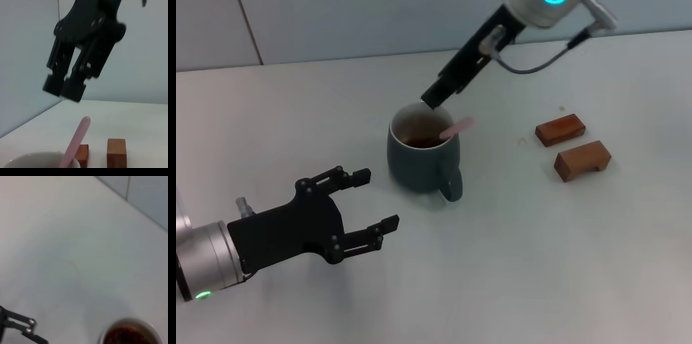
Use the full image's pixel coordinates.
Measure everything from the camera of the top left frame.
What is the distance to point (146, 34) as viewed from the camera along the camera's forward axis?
840 mm

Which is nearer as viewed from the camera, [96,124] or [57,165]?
[57,165]

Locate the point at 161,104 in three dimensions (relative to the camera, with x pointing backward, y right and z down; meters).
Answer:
(-0.868, 0.230, 0.060)

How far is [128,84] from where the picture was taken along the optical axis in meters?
0.885

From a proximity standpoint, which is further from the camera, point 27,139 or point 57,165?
point 27,139

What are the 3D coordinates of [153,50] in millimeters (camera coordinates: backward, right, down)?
(-844, 202, -98)

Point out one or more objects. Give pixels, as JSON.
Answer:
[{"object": "spoon", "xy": [77, 146]}]

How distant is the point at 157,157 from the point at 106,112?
0.283m

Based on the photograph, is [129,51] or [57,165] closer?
[57,165]

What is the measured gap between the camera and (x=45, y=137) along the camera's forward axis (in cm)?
61.6

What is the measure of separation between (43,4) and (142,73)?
0.354 m

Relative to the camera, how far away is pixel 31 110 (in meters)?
0.754

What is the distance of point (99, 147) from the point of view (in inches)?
21.76

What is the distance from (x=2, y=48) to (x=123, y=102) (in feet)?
1.356

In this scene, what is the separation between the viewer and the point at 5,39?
636 millimetres

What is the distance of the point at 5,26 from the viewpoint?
2.083 ft

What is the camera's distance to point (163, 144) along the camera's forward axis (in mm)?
555

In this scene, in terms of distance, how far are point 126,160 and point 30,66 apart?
393 mm
